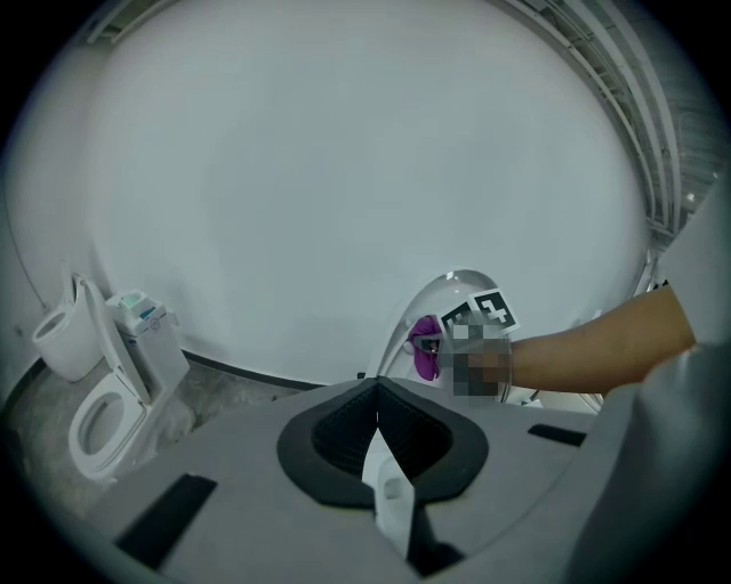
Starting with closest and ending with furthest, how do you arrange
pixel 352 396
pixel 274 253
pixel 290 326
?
pixel 352 396
pixel 274 253
pixel 290 326

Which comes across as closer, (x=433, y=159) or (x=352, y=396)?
(x=352, y=396)

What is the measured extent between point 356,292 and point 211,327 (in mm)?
860

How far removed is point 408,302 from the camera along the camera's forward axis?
385mm

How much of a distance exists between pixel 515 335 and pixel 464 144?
117.6cm

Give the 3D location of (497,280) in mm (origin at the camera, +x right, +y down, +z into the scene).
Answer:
(638, -60, 769)

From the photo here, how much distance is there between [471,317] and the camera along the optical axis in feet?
0.634

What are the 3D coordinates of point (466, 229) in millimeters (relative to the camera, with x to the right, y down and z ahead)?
(399, -262, 656)

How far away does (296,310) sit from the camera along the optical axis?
75.9 centimetres

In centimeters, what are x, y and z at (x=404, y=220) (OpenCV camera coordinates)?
(12.6, -27.2, 62.8)

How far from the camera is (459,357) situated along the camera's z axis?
21.8 centimetres

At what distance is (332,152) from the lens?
498 mm

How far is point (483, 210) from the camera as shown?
2.038 ft

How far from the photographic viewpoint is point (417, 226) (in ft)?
2.102

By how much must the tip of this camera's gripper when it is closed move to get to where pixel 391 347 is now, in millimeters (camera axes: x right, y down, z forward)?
(39, 81, 295)

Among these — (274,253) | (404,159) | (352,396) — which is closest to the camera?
(352,396)

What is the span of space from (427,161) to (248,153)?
2.175 feet

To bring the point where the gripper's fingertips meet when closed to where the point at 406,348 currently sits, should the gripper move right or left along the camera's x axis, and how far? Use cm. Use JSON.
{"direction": "right", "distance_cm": 7.1}

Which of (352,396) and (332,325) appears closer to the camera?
(352,396)

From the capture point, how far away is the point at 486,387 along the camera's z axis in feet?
0.679

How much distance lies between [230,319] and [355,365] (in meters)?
0.725

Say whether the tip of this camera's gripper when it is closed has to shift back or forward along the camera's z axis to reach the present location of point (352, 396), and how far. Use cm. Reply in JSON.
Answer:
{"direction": "back", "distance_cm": 2.5}

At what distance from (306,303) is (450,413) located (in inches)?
29.84

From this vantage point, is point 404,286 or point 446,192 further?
point 404,286

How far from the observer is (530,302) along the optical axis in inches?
33.92

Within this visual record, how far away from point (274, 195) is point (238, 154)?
23.3 centimetres

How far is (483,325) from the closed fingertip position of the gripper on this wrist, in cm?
14.4
